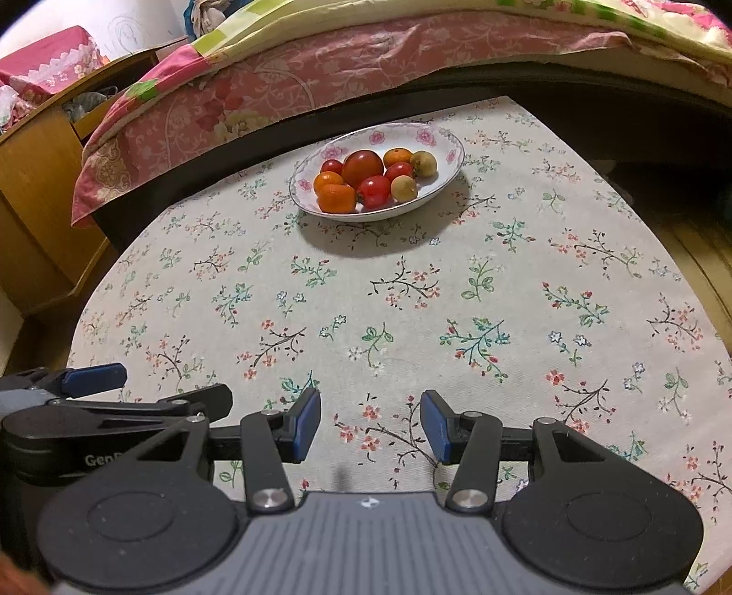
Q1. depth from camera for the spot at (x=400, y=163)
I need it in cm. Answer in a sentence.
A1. Its depth is about 30.8 centimetres.

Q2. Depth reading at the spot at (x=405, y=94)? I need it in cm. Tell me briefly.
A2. Roughly 39.6 centimetres.

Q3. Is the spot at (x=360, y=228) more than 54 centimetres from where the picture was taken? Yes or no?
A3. No.

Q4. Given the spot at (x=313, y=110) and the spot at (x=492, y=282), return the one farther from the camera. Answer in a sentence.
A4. It's the spot at (x=313, y=110).

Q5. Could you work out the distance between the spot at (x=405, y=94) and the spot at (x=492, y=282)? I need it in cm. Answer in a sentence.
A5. The distance is about 32.4 centimetres.

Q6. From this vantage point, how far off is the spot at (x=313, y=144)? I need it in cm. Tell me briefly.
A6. Depth: 43.8 centimetres.

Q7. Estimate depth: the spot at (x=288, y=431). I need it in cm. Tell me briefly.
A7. Approximately 9.3 centimetres.

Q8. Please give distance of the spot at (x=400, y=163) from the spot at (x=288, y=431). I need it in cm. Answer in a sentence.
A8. That's roughly 28.8 centimetres.

